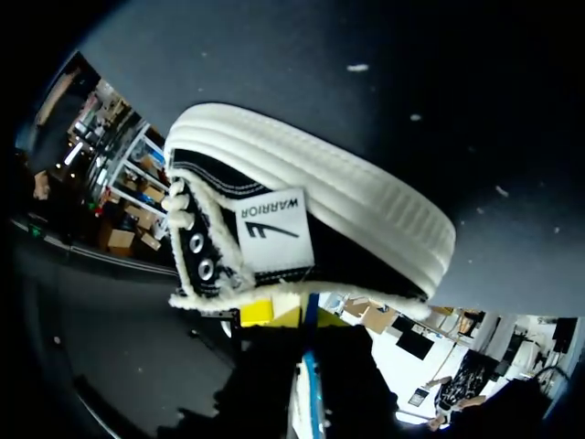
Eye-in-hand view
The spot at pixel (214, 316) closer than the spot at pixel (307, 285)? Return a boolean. false
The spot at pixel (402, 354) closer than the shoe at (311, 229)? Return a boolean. false
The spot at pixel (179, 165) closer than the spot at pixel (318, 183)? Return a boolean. false
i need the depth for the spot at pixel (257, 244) 0.087 m
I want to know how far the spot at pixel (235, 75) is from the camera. 0.064 m
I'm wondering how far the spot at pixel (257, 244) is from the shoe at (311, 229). 0.026 m
